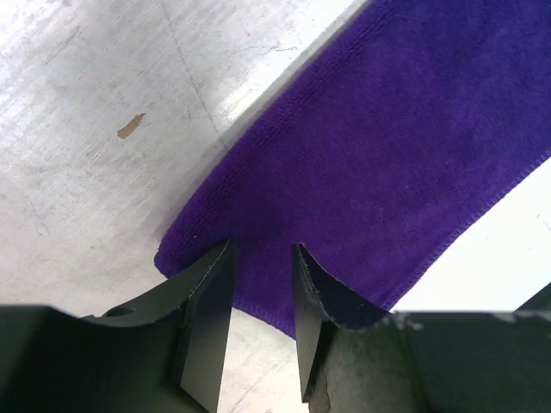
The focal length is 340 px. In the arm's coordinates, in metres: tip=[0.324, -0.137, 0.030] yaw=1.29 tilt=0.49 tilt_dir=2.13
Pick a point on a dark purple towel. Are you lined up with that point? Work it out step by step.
Dark purple towel: at (417, 120)
Going straight down, the gripper lands at: (252, 230)
Gap right in the image ≈ 0.084 m
Gap up in the image ≈ 0.046 m
Image right, in the arm's axes = (cos(yaw), sin(yaw)) = (cos(1.29), sin(1.29)) = (0.277, 0.961)
Image up, in the arm's axes = (-sin(yaw), cos(yaw)) = (-0.961, 0.277)
Move = gap right × image right + gap up × image up = 0.084 × (0.277, 0.961) + 0.046 × (-0.961, 0.277) = (-0.021, 0.093) m
Goal = tip + move = (0.324, -0.137) + (-0.021, 0.093) = (0.303, -0.044) m
Length of the move = √((-0.021)² + 0.093²) = 0.095 m
Lined up (within 0.02 m)? 0.095 ≥ 0.02, so no
